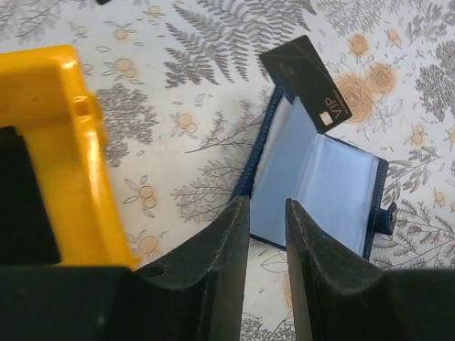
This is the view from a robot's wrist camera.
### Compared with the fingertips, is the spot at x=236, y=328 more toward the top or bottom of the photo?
Bottom

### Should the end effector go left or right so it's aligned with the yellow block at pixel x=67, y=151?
Left

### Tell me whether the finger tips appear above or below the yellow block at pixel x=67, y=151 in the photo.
Below

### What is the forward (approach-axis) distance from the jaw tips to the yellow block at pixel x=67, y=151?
7.8 centimeters

